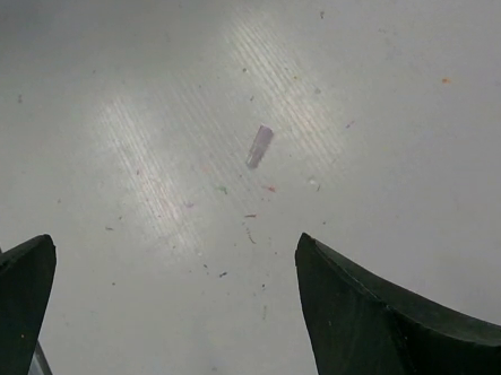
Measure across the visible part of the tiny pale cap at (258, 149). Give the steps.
Actual size ≈ 3.6 cm
Endpoints: (251, 168), (268, 127)
Size in the image = √((268 − 251)² + (168 − 127)²) = 44 px
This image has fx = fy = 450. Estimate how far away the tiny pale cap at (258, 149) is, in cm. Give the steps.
Depth = focal length × actual size / size in the image = 450 × 3.6 / 44 = 36.8 cm
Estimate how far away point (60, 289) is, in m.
0.402
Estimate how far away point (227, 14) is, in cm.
38.5
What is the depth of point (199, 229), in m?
0.370
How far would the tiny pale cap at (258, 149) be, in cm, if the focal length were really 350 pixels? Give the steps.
Depth = focal length × actual size / size in the image = 350 × 3.6 / 44 = 28.6 cm
